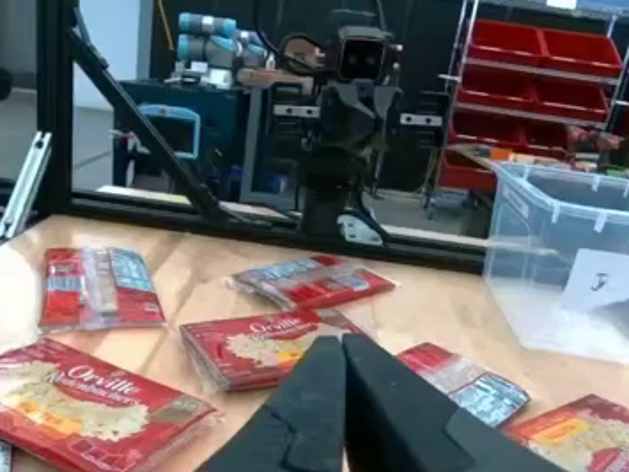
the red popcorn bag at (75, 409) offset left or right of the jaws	Left by 0.14 meters.
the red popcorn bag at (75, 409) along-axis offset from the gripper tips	0.20 meters.
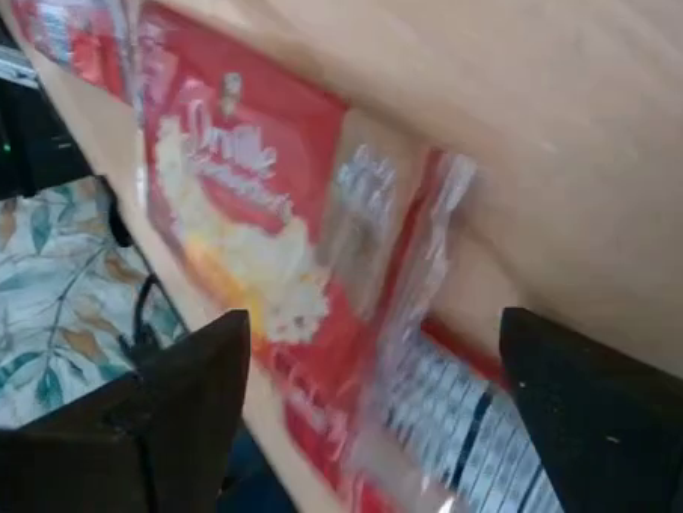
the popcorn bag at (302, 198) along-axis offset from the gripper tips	0.03 meters.
